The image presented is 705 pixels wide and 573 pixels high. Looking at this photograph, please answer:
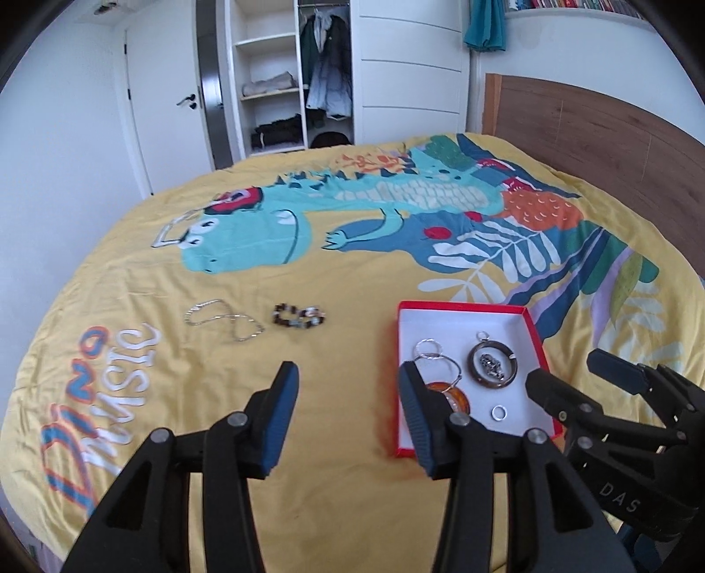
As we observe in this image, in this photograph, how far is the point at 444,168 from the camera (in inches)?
35.46

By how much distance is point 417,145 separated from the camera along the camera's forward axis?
1.033 m

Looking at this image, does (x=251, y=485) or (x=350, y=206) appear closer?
(x=251, y=485)

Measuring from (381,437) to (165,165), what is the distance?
229.9 centimetres

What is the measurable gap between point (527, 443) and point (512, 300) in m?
0.409

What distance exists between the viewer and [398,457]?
0.817 ft

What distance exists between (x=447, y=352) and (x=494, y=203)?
542 mm

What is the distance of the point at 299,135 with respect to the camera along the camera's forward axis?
4.672 ft

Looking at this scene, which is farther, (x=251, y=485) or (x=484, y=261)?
(x=484, y=261)

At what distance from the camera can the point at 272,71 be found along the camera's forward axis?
1.345 m

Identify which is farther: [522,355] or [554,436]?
[522,355]

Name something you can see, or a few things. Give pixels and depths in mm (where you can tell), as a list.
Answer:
- silver chain (224, 320)
- wooden headboard (595, 132)
- beaded bracelet (299, 318)
- open wardrobe (303, 88): 1200 mm
- white door (163, 110): 1238 mm
- bedspread (353, 265): 485 mm

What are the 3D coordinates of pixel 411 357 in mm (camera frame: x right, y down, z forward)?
(83, 80, 345)

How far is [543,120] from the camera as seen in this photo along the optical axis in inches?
30.13

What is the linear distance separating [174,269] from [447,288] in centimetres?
55.7

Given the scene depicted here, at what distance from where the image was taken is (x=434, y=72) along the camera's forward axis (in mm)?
1125

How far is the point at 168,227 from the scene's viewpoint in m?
0.675

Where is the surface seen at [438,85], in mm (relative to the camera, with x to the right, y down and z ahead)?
(538, -1266, 1187)
